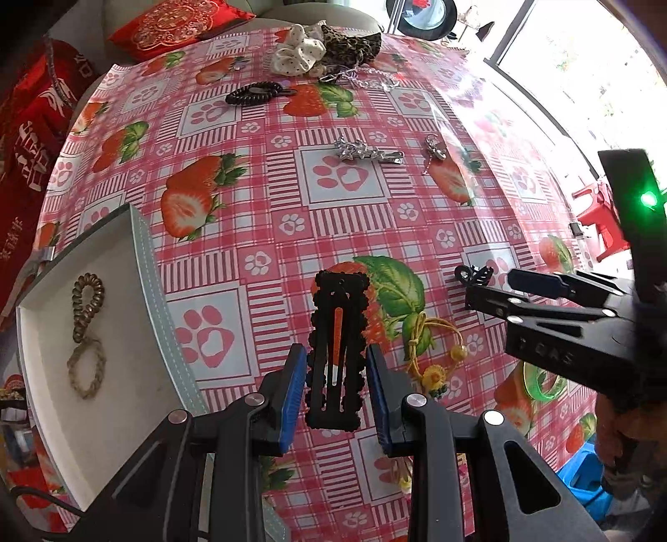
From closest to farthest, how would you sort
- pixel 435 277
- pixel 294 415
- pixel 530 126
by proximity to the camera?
pixel 294 415 < pixel 435 277 < pixel 530 126

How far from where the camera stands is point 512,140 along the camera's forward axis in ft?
0.91

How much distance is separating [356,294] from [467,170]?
21.5cm

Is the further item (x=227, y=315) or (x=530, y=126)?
(x=530, y=126)

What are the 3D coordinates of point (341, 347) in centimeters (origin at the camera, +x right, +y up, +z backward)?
(0.3, -3.0, -12.1)

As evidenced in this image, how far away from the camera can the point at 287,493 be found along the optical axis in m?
0.14

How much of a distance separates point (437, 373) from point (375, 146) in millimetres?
212

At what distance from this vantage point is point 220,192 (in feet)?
0.63

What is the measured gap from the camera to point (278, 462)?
147mm

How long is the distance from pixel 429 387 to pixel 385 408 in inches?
4.22

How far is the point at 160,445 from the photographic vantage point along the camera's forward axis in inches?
2.01

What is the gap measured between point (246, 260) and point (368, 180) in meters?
0.12

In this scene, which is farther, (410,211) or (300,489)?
(410,211)

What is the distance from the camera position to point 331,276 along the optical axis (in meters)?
0.13

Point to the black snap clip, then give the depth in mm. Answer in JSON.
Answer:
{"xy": [337, 333], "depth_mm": 123}

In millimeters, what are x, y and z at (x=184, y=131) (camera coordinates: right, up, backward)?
(-166, 168, -207)

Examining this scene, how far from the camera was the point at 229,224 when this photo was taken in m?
0.18

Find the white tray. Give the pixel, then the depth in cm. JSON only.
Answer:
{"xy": [138, 375], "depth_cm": 14.2}

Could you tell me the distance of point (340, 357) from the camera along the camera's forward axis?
120mm

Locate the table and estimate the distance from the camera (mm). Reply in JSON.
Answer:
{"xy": [259, 195], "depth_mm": 195}
